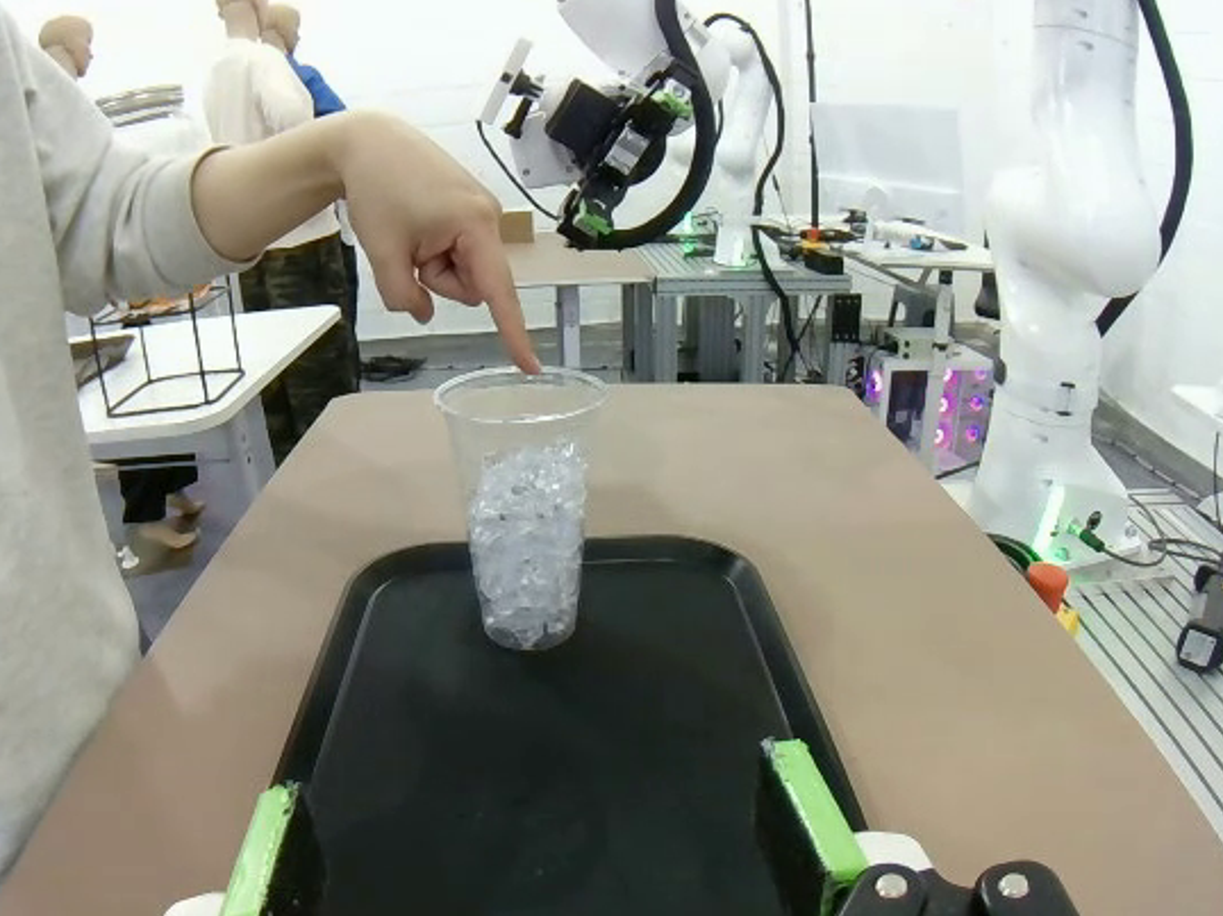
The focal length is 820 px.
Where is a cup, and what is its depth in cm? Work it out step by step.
Position in the image: (523, 517)
Endpoints: (521, 373), (521, 648)
Span in pixels = 648 - 373 = 275 px
Actual span ≈ 15.7 cm
Depth = focal length × actual span / span in pixels = 820 × 15.7 / 275 = 46.8 cm
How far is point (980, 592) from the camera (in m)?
0.509
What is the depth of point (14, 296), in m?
0.368
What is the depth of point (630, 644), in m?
0.475
